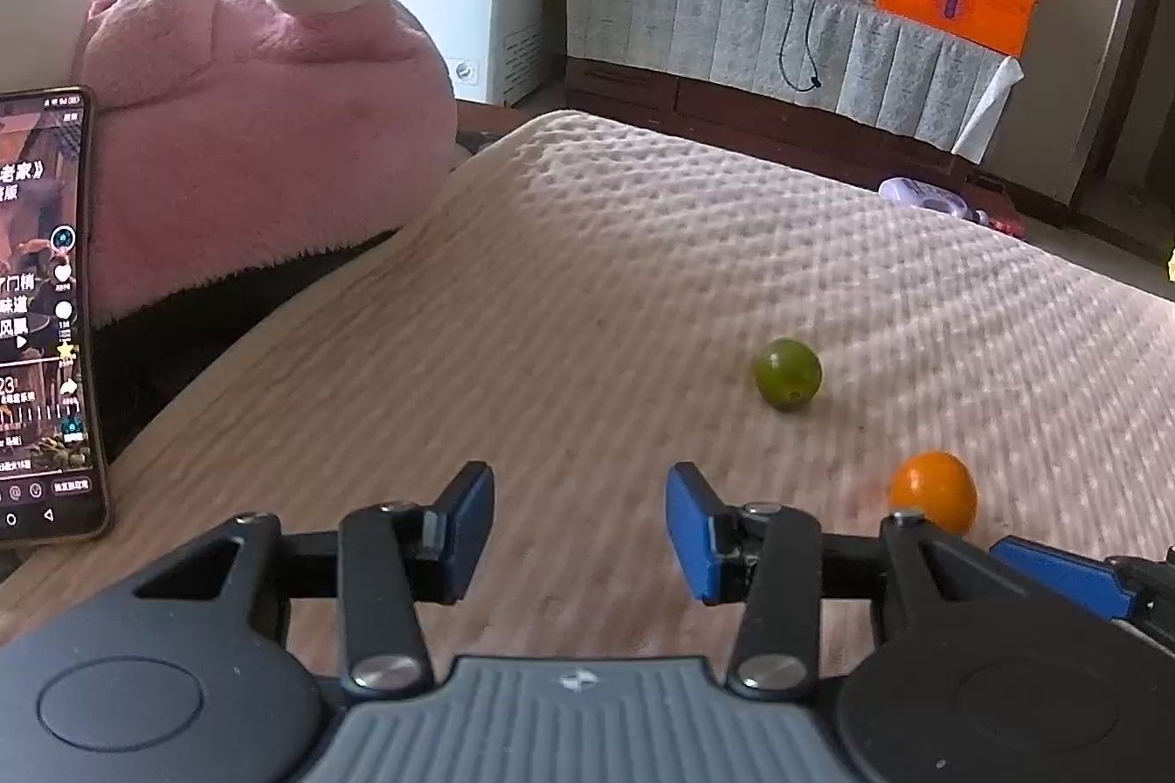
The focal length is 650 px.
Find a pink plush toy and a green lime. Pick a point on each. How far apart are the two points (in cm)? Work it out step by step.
Pink plush toy: pixel (279, 110), depth ≈ 22.6 cm
Green lime: pixel (789, 366), depth ≈ 24.5 cm
Difference across the image ≈ 22.3 cm
Depth difference = 24.5 - 22.6 = 1.9 cm
Total distance = sqrt(difference across the image^2 + depth difference^2) = sqrt(22.3^2 + 1.9^2) = 22.4 cm
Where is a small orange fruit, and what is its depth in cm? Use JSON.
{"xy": [934, 481], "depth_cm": 19.6}
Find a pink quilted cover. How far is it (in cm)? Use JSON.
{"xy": [565, 323], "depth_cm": 27.9}
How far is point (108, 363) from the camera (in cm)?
18.6
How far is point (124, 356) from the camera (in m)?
0.192
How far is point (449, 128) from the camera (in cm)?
31.2
